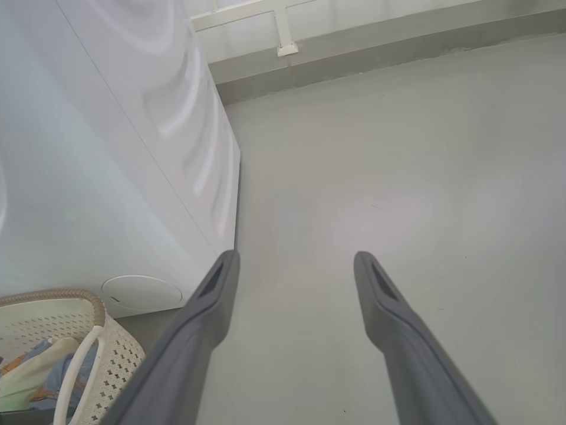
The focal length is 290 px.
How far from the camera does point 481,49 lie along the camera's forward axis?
93.4 cm

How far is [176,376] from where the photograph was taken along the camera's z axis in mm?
61

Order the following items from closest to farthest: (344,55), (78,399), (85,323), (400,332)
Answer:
(400,332) → (78,399) → (85,323) → (344,55)

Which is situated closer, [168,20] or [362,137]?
[168,20]

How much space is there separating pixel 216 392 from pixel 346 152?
0.57 metres

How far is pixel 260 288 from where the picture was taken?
1.639 ft

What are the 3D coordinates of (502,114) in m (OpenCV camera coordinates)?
(0.521, -0.234, 0.689)

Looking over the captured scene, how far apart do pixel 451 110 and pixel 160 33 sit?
2.233ft

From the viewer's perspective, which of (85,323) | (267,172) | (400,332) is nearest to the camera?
(400,332)

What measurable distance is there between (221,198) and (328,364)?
1.090 ft

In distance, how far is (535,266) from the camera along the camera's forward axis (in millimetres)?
420

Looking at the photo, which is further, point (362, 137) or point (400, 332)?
point (362, 137)

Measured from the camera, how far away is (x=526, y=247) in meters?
0.45

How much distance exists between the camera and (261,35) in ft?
3.63

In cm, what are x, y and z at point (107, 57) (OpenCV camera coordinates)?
(-16.4, -14.4, 27.9)

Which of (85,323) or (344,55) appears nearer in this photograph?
(85,323)

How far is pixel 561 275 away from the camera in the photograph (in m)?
0.40

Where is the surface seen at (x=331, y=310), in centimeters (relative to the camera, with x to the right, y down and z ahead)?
(7.6, 15.4, 44.5)

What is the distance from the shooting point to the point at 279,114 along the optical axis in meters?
0.92

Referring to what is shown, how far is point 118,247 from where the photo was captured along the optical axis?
1.164 feet

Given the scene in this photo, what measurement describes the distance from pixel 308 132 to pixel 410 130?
0.26 metres

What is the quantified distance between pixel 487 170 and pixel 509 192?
7.1cm

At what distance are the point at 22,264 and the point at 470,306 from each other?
2.014ft
